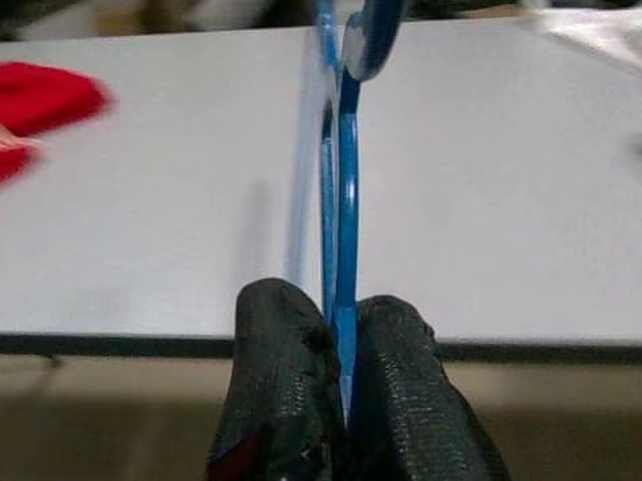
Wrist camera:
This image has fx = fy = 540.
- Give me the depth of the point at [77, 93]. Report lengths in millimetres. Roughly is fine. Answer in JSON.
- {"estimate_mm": 477}
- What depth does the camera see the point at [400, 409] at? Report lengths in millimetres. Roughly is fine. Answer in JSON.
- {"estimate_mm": 64}
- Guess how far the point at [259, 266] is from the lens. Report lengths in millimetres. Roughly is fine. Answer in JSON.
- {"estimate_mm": 280}
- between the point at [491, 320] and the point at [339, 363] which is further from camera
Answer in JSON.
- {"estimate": "point at [491, 320]"}
